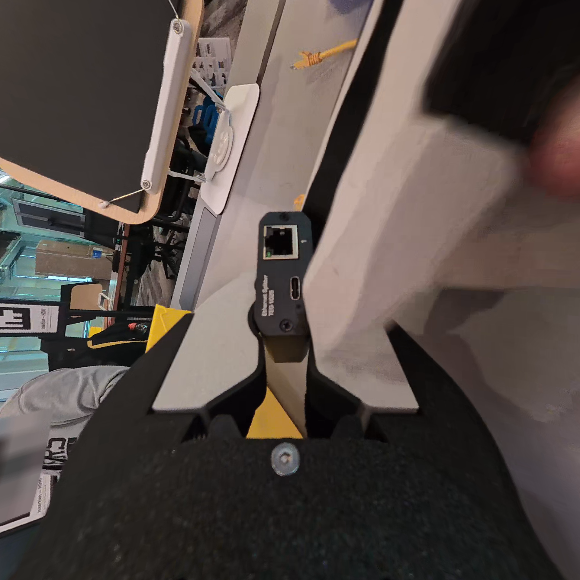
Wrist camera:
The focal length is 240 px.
[INFO] the white mount @ (229, 140) camera depth (millimeters): 454
[INFO] proximity winner the point at (540, 345) vs the point at (378, 68): point at (378, 68)
[INFO] deeper of the small black switch @ (284, 276) and the point at (173, 283): point at (173, 283)
[INFO] the point at (26, 64)/the point at (399, 392) closer to camera: point at (399, 392)
[INFO] direct distance the white mount @ (229, 140)–the small black switch @ (284, 276) (millimeters): 472
